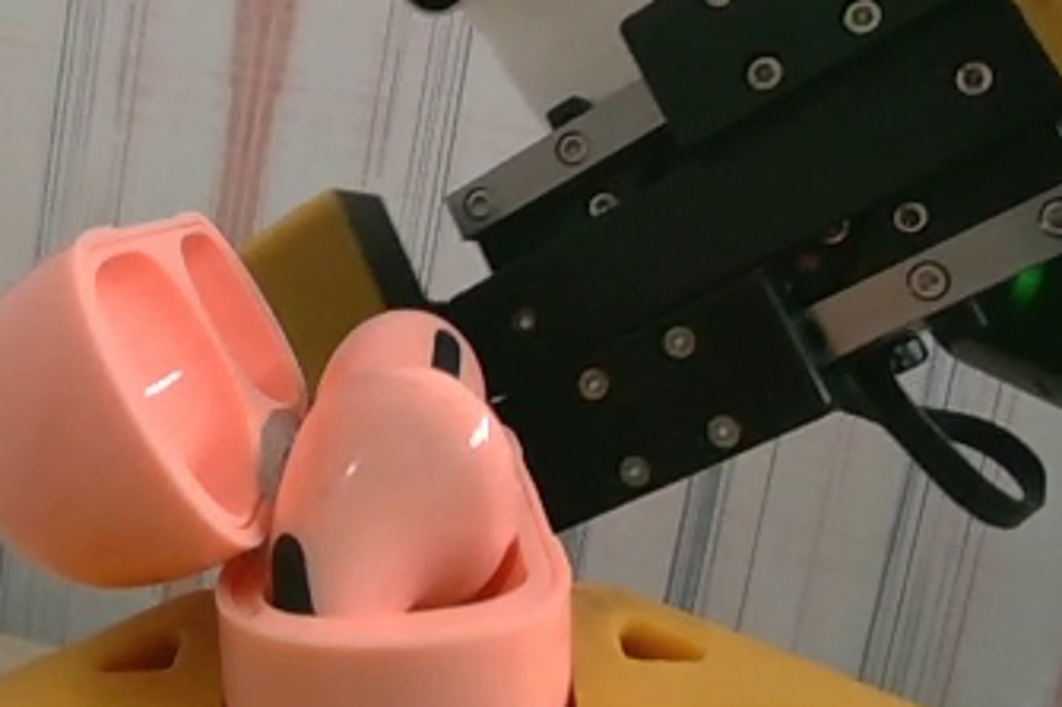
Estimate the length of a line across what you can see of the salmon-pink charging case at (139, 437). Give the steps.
Physical size ≈ 2.2 cm
Endpoints: (50, 258), (206, 570)
Apparent size = √((206 - 50)² + (570 - 258)²) = 349 px
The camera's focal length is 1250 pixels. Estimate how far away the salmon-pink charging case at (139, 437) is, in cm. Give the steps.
Depth = focal length · physical size / apparent size = 1250 · 2.2 / 349 = 7.9 cm
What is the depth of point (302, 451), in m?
0.077
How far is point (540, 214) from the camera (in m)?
0.209
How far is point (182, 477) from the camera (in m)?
0.074
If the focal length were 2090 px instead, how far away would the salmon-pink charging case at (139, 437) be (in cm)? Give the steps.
Depth = focal length · physical size / apparent size = 2090 · 2.2 / 349 = 13.2 cm
